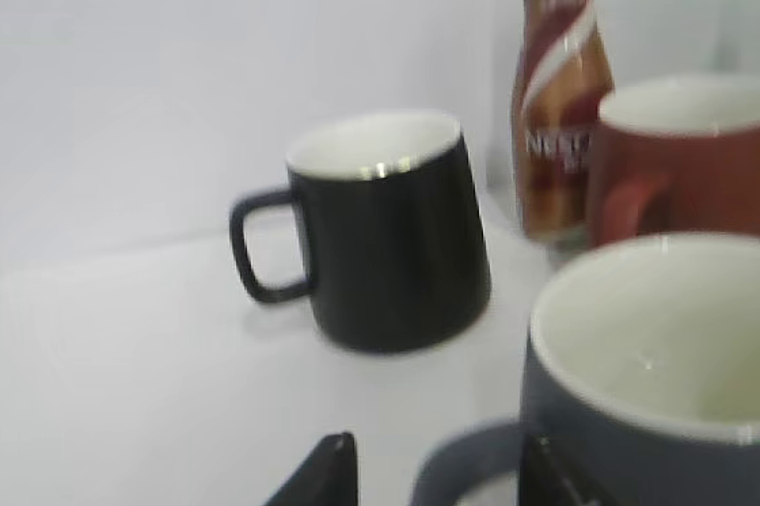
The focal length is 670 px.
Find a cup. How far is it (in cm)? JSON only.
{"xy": [380, 190], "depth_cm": 27.0}
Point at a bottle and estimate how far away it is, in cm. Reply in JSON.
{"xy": [563, 71], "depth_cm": 33.1}
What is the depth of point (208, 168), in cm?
44.0
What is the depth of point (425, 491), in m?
0.150
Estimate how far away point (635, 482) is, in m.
0.131
